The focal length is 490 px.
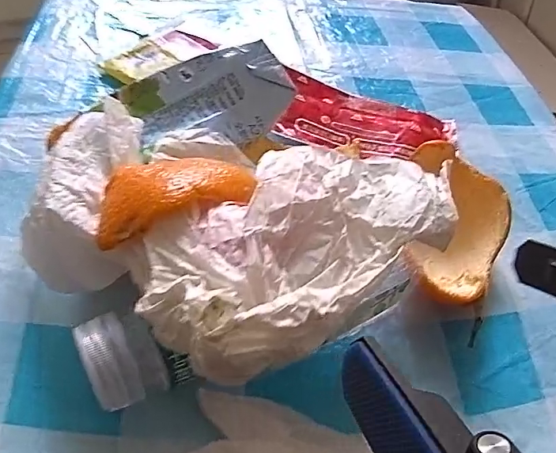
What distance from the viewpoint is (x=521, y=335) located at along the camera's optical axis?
0.26 metres

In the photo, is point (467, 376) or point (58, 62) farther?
point (58, 62)

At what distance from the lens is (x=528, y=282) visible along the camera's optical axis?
0.631 ft

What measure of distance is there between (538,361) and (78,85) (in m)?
0.38

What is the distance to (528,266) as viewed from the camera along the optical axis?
0.628 feet

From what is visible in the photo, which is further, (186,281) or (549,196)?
(549,196)

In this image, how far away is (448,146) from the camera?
0.29m

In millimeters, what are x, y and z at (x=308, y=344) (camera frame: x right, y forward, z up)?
(12, 168, -41)

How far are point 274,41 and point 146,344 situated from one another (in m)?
0.32

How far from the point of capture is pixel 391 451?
0.309 feet

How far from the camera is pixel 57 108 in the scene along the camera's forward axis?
13.02 inches

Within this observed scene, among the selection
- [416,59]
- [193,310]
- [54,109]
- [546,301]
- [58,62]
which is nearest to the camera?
[193,310]

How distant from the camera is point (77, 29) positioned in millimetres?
403

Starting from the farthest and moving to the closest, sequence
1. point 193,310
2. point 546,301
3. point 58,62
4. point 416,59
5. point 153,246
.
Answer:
point 416,59 > point 58,62 > point 546,301 > point 153,246 > point 193,310

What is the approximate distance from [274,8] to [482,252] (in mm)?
323

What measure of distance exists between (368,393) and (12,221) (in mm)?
238

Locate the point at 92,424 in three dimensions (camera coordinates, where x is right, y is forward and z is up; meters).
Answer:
(-0.079, 0.195, -0.090)

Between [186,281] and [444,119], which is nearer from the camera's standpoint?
[186,281]

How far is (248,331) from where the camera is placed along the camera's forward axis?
0.15m

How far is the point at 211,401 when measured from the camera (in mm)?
209

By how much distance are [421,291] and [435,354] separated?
0.126 feet

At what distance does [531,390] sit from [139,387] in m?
0.20

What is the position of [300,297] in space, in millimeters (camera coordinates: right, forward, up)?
(8, 168, -24)
